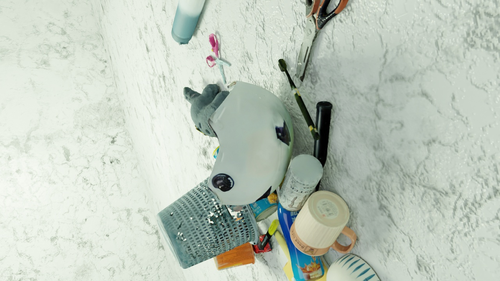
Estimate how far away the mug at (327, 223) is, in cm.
66.3
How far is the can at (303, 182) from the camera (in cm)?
67.4
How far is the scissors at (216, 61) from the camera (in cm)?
94.2
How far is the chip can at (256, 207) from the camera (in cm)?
90.4
